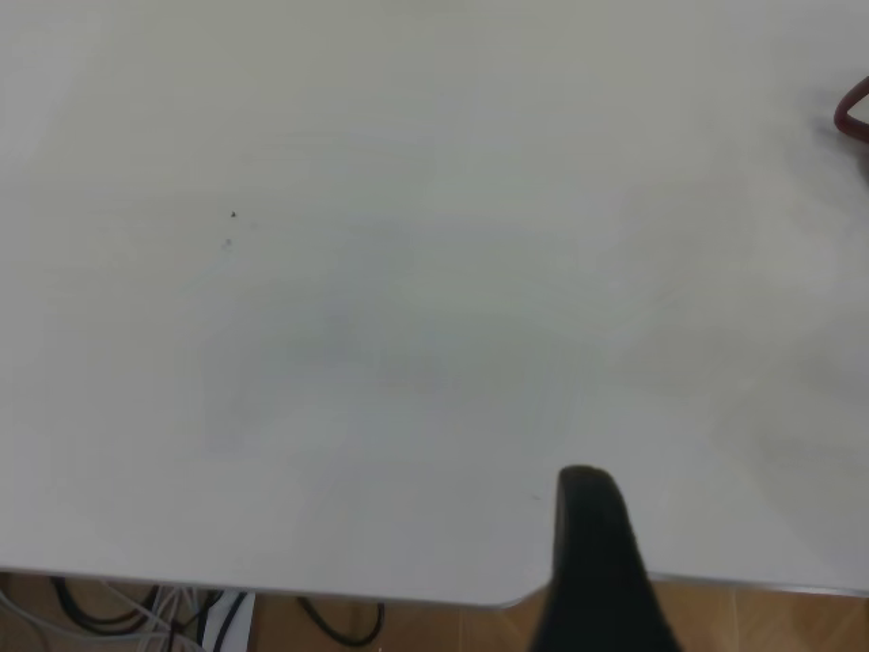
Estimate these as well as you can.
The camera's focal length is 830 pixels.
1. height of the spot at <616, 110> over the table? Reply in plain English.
Relative to the table, the height of the spot at <616, 110> is 0.0 cm.
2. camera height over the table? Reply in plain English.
The camera is 47.1 cm above the table.
